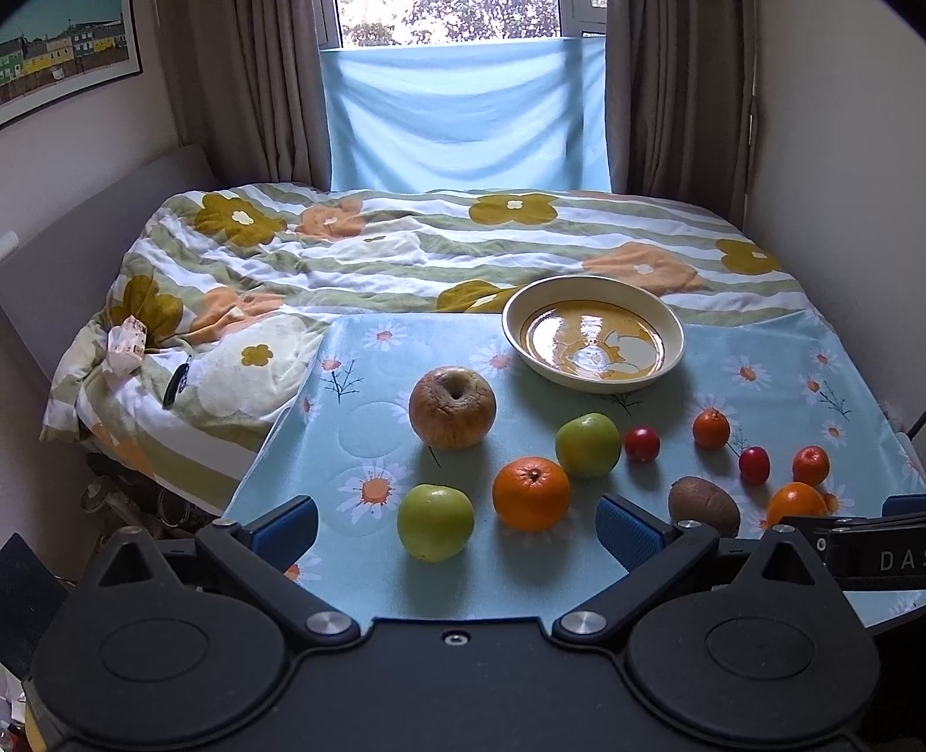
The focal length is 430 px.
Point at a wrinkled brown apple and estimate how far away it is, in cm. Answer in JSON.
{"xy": [452, 408], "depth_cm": 33.9}
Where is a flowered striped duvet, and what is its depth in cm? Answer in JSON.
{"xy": [405, 255], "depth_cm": 107.5}
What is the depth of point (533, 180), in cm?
157.7
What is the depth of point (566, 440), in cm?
33.0
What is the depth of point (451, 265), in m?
1.027
